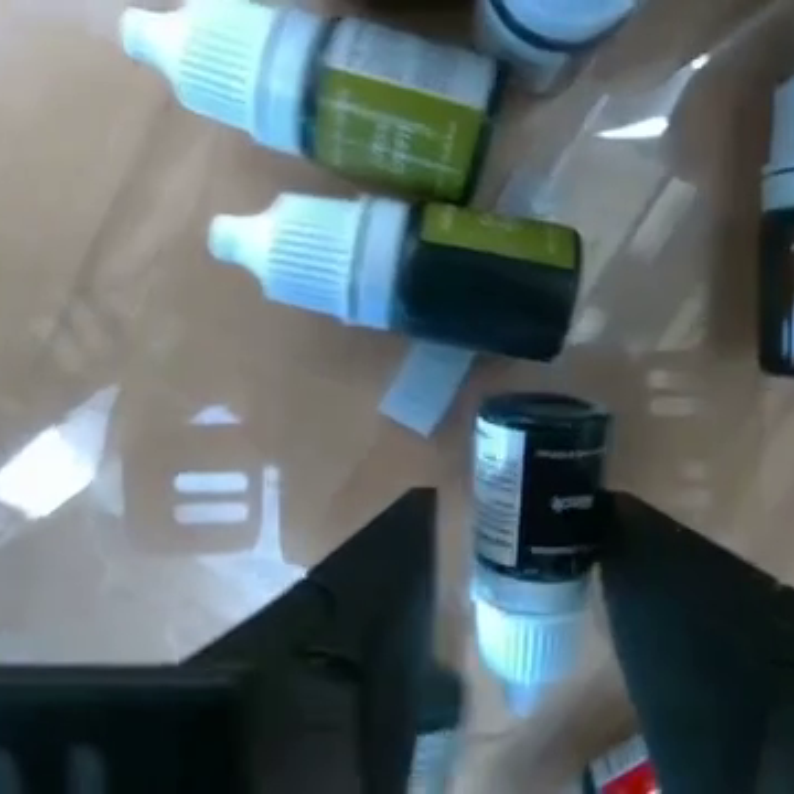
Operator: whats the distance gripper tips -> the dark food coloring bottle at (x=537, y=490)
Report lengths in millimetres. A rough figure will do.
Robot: Straight-line range from the fingertips to the dark food coloring bottle: 18 mm.
